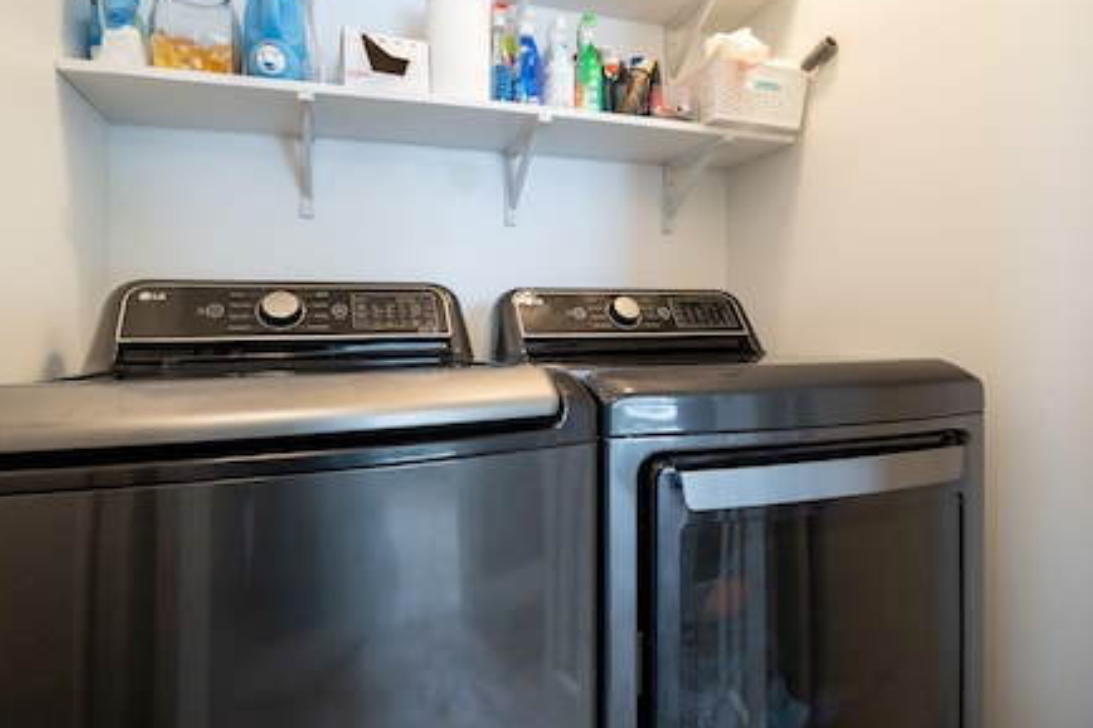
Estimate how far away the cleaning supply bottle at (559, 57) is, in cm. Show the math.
Edge pixels: (560, 18), (558, 108)
Physical size ≈ 20.0 cm
Apparent size = √((560 − 558)² + (108 − 18)²) = 90 px
Focal length ≈ 620 px
Distance = focal length × physical size / apparent size = 620 × 20.0 / 90 = 137.8 cm
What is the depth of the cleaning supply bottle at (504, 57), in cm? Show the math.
Edge pixels: (504, 1), (505, 101)
Physical size ≈ 22.0 cm
Apparent size = √((505 − 504)² + (101 − 1)²) = 100 px
Distance = focal length × physical size / apparent size = 620 × 22.0 / 100 = 136.4 cm
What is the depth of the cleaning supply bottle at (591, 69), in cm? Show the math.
Edge pixels: (587, 14), (592, 111)
Physical size ≈ 22.3 cm
Apparent size = √((592 − 587)² + (111 − 14)²) = 97 px
Distance = focal length × physical size / apparent size = 620 × 22.3 / 97 = 142.5 cm
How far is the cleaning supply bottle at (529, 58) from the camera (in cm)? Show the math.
Edge pixels: (532, 17), (528, 103)
Physical size ≈ 19.0 cm
Apparent size = √((532 − 528)² + (103 − 17)²) = 86 px
Distance = focal length × physical size / apparent size = 620 × 19.0 / 86 = 137.0 cm
